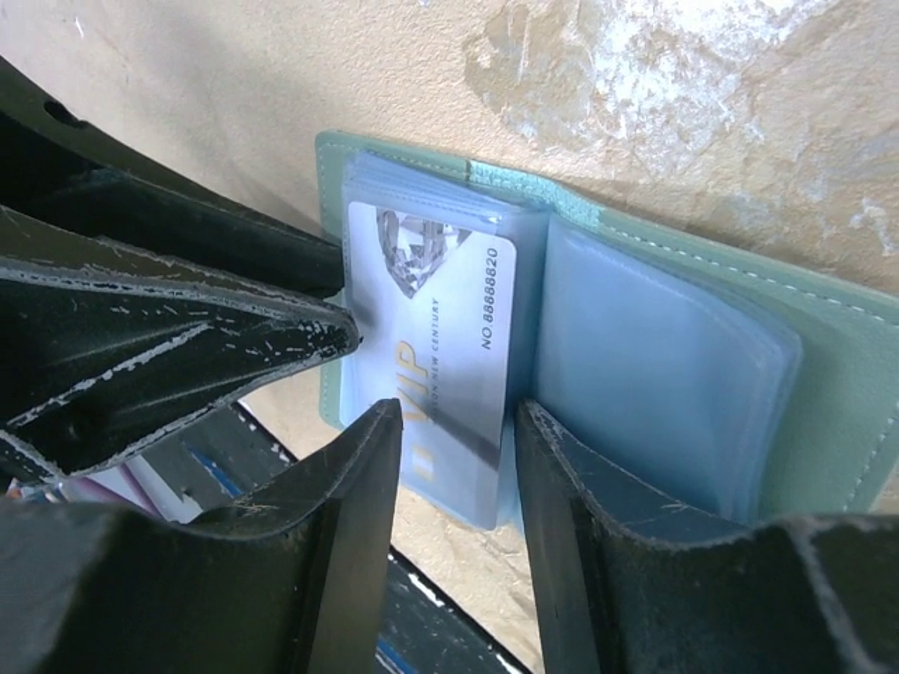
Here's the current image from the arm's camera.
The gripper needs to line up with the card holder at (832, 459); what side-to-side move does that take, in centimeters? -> 7.5 to the right
